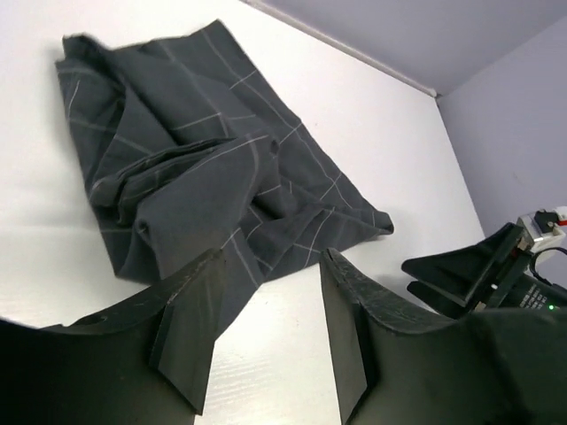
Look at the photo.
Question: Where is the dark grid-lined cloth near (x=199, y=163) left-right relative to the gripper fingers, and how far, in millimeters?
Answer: Left 58 mm

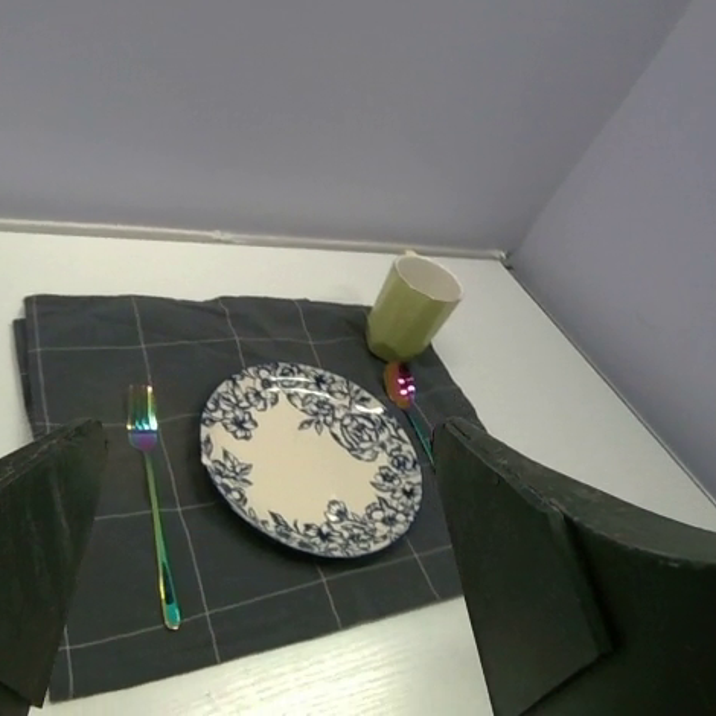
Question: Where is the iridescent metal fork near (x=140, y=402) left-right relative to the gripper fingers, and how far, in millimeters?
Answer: Left 129 mm

